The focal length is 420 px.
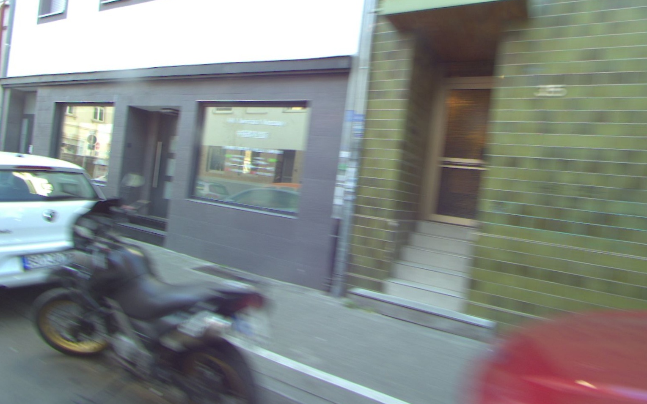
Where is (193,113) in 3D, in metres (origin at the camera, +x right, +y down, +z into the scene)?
(-2.24, -1.46, 7.13)

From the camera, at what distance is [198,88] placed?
23.4ft

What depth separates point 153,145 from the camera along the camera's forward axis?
27.8 feet

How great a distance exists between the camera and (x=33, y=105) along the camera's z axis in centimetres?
1090

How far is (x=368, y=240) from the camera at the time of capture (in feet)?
17.9

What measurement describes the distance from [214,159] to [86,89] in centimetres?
387

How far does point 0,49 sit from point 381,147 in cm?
1121

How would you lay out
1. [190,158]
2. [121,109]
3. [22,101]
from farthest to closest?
1. [22,101]
2. [121,109]
3. [190,158]

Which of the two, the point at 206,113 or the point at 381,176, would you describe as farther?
the point at 206,113

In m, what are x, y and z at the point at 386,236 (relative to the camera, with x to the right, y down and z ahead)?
(0.81, 0.42, 5.35)

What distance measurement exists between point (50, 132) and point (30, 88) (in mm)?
1597

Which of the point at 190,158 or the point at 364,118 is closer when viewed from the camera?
the point at 364,118

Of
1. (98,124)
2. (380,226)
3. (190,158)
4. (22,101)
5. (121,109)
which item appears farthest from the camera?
(22,101)

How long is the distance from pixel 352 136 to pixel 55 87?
7.76 meters

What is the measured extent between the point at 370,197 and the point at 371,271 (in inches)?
36.9

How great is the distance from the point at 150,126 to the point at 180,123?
163 cm

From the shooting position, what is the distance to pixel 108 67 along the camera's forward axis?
335 inches

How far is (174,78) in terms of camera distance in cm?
729

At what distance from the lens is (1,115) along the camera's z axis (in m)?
10.7

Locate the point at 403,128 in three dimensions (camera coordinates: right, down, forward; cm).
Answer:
(101, -89, 533)

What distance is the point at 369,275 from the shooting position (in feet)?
17.8

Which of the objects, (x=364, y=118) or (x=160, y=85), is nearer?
(x=364, y=118)

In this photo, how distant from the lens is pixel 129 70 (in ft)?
26.7
